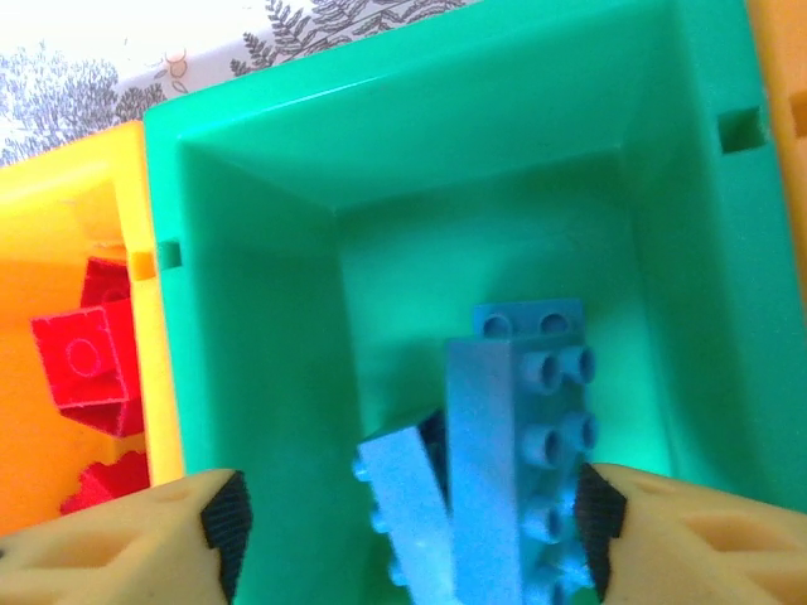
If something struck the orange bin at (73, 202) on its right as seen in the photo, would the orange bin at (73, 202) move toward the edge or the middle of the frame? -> the edge
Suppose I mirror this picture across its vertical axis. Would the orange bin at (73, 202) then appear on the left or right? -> right
